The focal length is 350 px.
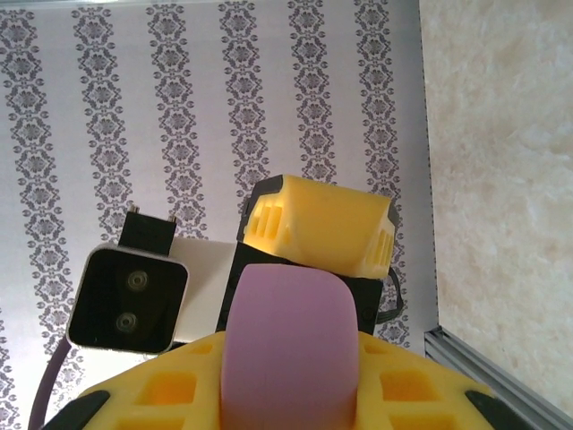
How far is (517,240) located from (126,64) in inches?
28.27

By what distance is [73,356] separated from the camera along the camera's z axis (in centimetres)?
68.7

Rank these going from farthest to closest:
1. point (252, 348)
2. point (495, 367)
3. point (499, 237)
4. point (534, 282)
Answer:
1. point (495, 367)
2. point (499, 237)
3. point (534, 282)
4. point (252, 348)

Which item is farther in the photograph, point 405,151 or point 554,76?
point 405,151

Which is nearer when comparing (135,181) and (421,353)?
(135,181)

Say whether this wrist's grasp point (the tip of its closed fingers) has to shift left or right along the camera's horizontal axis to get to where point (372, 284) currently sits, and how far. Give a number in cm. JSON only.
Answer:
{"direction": "right", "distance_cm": 3.8}

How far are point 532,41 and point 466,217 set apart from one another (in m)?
0.26

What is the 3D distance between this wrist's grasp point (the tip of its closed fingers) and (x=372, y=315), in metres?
0.07

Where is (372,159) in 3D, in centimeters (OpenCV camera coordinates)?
(17.6, -12.1, 72.6)

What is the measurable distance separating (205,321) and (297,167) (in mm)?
567

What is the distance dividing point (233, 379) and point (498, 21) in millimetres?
561

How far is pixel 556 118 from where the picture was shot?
1.251 ft

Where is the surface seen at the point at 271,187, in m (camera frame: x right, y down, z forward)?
(-0.005, -0.011, 0.122)

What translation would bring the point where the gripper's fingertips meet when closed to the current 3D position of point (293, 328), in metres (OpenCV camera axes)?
(0.001, -0.014, -0.026)

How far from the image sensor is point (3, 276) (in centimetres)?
67.0

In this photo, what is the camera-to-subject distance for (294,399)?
0.06 metres

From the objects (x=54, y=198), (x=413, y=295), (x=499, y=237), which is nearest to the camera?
(x=499, y=237)

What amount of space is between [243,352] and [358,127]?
0.70 meters

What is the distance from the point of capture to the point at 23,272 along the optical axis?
673 millimetres

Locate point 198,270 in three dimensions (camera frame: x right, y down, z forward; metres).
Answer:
(-0.043, 0.025, 0.171)

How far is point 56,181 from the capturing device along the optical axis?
66.7 centimetres

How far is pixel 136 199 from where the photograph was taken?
26.96 inches

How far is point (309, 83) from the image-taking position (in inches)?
27.67

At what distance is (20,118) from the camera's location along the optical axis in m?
0.65

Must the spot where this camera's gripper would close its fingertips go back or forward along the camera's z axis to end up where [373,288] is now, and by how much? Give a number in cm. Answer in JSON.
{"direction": "forward", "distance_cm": 6.4}

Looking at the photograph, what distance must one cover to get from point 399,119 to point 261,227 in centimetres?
68.1
